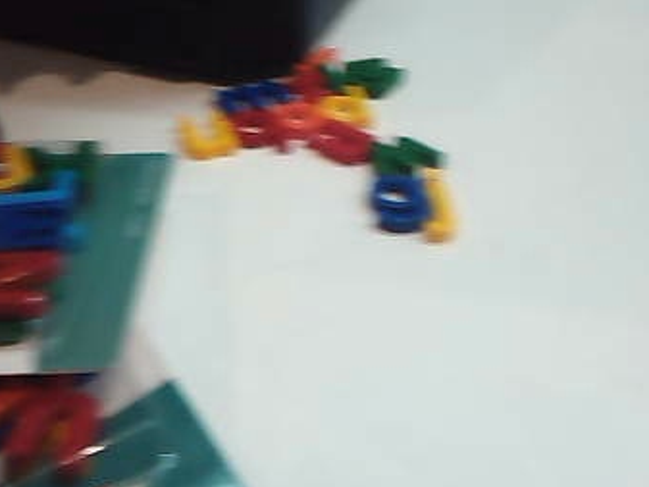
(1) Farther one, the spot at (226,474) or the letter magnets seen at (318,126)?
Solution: letter magnets seen at (318,126)
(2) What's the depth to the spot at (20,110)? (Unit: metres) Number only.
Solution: 0.401
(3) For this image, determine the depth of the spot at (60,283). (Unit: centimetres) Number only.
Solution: 26.2
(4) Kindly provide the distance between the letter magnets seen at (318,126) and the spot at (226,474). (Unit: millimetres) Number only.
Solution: 191
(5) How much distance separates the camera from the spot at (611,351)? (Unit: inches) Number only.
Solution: 11.6
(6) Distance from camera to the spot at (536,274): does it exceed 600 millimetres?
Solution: no
